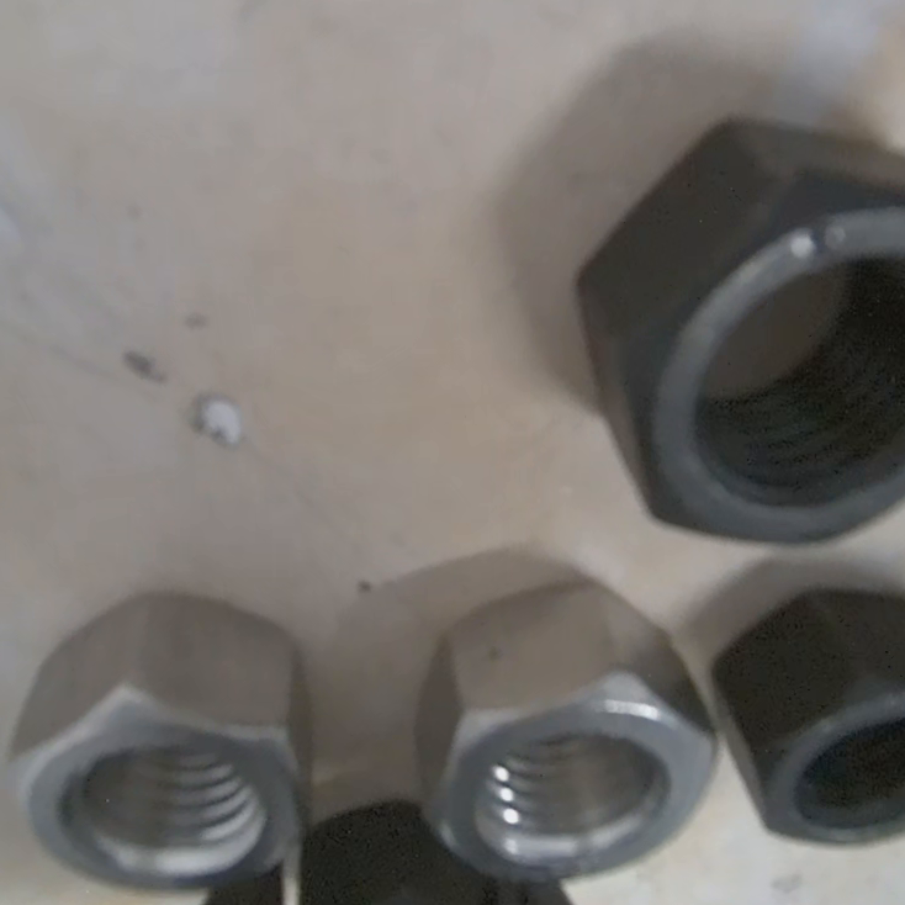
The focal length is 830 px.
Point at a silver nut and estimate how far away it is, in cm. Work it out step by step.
Location: (164, 716)
Opposite edges: (14, 741), (307, 741)
Size in pixels = 307 − 14 = 293 px
True size ≈ 2.4 cm
Distance from the camera = focal length × true size ÷ size in pixels = 830 × 2.4 ÷ 293 = 6.8 cm
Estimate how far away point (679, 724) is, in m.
0.069
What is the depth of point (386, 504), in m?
0.070
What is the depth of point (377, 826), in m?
0.089
